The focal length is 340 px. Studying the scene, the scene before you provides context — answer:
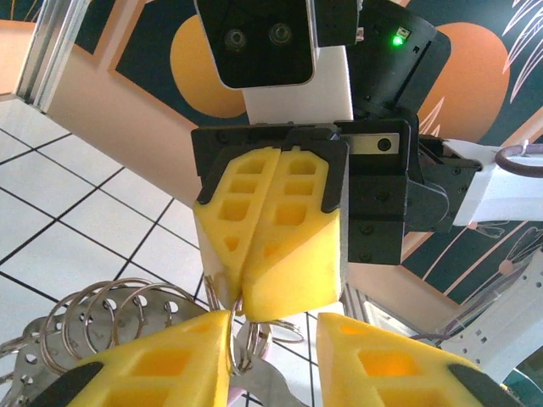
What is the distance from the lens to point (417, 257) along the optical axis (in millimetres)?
744

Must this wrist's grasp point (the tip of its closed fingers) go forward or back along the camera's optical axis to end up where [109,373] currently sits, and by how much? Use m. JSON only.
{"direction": "back", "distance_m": 0.033}

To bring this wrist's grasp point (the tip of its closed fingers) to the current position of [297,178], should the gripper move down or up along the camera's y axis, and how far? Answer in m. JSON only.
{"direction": "up", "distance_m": 0.044}

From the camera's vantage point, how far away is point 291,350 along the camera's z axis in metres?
0.493

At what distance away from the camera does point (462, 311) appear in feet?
2.573

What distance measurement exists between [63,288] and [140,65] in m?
0.416

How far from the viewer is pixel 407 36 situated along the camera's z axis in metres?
0.188

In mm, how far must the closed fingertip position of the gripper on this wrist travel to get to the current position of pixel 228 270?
20

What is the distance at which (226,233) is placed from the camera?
104 millimetres

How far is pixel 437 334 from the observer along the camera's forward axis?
2.692ft

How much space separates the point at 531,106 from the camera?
594 millimetres

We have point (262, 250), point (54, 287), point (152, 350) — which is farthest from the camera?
point (54, 287)

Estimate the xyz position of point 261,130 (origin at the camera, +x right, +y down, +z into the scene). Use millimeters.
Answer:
(-4, -34, 153)

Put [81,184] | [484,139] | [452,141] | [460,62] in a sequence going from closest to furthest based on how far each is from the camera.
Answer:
[452,141] → [81,184] → [460,62] → [484,139]

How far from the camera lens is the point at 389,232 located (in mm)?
157

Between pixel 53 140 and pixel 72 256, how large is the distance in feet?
0.779

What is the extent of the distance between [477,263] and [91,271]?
76.1cm

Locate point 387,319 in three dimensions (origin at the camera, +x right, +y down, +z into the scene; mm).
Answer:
(267, 258, 758)

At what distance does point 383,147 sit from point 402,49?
0.255ft

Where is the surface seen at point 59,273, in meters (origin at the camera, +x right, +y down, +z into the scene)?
(-0.229, 0.074, 0.363)

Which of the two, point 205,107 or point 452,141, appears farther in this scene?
point 205,107

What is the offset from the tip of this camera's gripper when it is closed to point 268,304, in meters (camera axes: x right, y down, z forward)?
(-0.002, -0.006, 0.002)

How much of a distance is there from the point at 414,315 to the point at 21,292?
0.792 meters

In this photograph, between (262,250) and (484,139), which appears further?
(484,139)

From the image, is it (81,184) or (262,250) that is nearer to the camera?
(262,250)

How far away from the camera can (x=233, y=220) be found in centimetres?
11.3

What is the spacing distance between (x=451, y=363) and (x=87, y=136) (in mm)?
727
